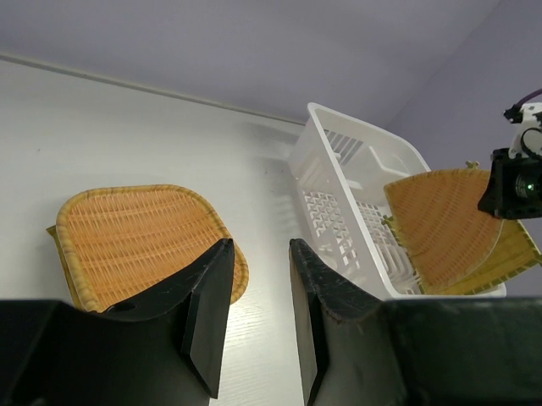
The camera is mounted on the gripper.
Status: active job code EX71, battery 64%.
- Who's closer to the camera, the rack @ <315, 136> or the flat plate @ <136, 238>?
- The flat plate.
- Find the distance between the held plate @ <440, 223> and the camera.
- About 582 mm.
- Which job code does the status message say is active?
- EX71
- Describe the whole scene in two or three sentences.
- An orange, woven-looking plate or tray lies on a white surface, with the black fingers of a gripper in the foreground. On the right, another robot gripper holds a similar orange piece at a white slotted rack. Plain grey-lilac walls fill the background.
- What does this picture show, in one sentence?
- It shows a robot gripper's view of a white table with a woven-looking orange plate on it, while a second gripper holds a similar one by a white rack.
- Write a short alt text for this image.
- Two robot grippers work with orange woven-looking plates and a white rack on a white table.
